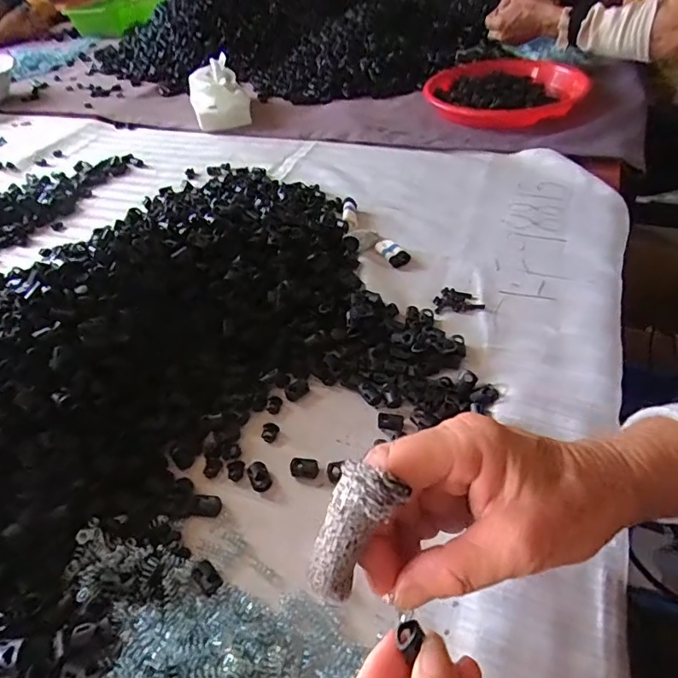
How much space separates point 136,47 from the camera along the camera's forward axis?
108.7 centimetres

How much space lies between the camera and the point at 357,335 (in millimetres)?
424

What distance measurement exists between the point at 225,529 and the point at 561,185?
500 millimetres

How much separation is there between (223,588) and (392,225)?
0.413 meters

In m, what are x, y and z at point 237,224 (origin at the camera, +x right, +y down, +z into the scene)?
(-0.098, -0.111, 0.470)

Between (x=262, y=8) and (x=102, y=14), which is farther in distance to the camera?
(x=102, y=14)

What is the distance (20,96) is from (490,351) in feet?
3.793

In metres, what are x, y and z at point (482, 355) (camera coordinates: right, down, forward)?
(0.121, 0.014, 0.408)

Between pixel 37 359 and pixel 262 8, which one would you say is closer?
pixel 37 359

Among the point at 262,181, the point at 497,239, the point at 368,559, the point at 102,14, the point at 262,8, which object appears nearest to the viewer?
the point at 368,559

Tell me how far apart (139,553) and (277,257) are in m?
0.269

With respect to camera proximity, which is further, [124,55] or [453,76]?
[124,55]

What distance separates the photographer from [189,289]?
0.423 meters

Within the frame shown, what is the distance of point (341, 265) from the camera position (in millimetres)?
490

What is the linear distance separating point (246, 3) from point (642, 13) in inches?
31.52

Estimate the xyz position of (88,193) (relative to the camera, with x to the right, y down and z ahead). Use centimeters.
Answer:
(-35.9, -20.8, 69.7)

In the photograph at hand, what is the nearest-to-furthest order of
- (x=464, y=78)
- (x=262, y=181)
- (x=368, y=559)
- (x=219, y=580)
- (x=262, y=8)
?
(x=368, y=559) < (x=219, y=580) < (x=262, y=181) < (x=464, y=78) < (x=262, y=8)

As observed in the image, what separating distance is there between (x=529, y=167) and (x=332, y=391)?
0.380m

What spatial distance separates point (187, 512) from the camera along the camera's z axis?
340 mm

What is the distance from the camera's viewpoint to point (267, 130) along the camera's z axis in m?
0.798

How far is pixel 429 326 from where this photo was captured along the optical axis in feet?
1.401

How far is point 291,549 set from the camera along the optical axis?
318mm

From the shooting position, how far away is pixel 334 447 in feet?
1.216
